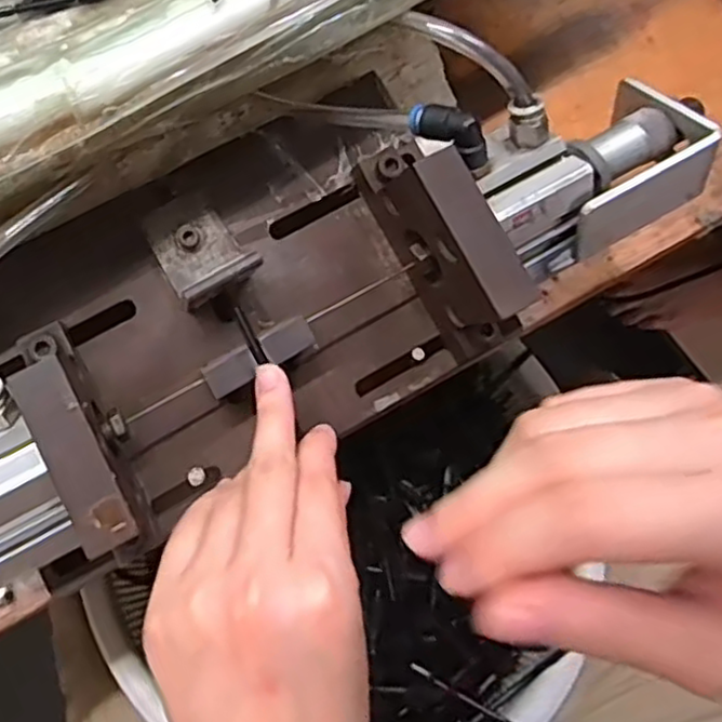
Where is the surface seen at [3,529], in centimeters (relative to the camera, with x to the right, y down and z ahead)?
(-13.3, 6.1, 26.6)

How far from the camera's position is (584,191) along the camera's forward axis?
31.8 centimetres

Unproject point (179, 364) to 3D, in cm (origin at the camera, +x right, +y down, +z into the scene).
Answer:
(-8.4, 0.1, 33.2)

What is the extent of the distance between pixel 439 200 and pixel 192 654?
0.18m

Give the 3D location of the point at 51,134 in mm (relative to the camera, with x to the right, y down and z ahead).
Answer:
(-111, -81, 240)

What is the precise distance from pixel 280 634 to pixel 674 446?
0.404ft

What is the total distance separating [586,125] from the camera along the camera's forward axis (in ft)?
1.44

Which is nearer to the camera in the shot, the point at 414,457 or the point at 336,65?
the point at 336,65

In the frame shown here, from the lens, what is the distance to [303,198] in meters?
0.35

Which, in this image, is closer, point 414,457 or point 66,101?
point 66,101

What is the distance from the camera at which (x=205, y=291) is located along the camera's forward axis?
289 millimetres

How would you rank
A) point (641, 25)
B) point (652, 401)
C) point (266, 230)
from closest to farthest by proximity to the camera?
1. point (652, 401)
2. point (266, 230)
3. point (641, 25)

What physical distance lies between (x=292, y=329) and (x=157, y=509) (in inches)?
4.08

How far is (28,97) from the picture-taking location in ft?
0.75

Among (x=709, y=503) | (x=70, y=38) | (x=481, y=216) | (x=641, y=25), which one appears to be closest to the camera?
(x=709, y=503)

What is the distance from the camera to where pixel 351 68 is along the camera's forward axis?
0.37 m

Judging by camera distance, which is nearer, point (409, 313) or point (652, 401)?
point (652, 401)

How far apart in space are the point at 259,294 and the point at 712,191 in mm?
268

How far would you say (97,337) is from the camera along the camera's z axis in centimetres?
32.3

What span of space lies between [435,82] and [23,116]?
0.23m

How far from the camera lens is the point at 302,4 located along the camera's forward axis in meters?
0.27

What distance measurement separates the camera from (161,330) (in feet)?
1.08

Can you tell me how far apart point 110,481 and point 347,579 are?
0.289 ft
